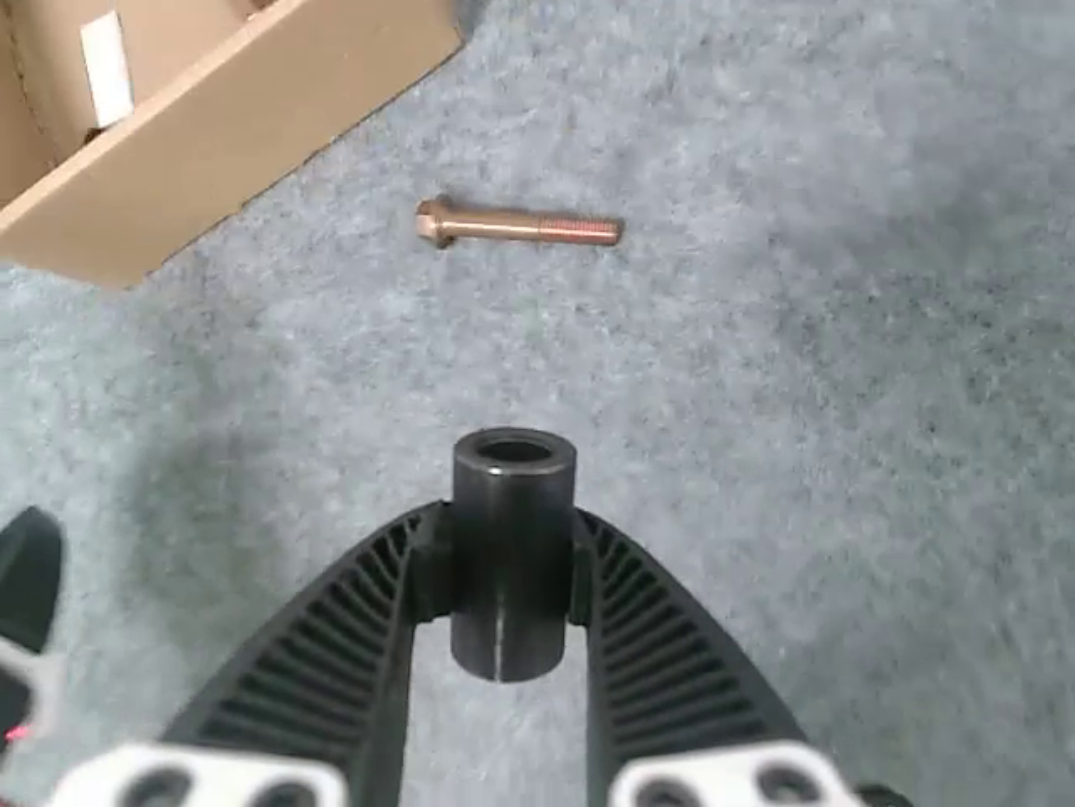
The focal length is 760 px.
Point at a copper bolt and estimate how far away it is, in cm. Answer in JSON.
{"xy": [518, 222], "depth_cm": 28.2}
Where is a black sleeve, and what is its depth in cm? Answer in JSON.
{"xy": [511, 555], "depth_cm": 11.1}
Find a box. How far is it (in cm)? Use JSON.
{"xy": [219, 126], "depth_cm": 27.4}
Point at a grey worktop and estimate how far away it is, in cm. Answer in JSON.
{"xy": [840, 337], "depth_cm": 25.8}
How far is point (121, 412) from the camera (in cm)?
32.7
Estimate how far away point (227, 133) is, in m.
0.280
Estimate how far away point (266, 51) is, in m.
0.254
